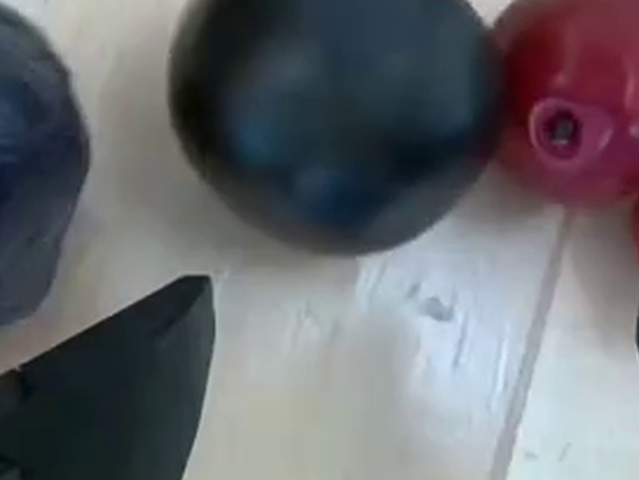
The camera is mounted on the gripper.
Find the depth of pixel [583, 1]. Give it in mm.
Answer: That's 137 mm.
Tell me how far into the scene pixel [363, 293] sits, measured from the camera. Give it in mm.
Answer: That's 155 mm.
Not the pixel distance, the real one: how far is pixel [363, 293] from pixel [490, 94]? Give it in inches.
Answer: Approximately 2.0 in.
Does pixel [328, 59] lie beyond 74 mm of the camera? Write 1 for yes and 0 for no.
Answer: 1
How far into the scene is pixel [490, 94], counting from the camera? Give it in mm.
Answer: Its depth is about 126 mm.
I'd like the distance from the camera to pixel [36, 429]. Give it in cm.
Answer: Approximately 6.5 cm.
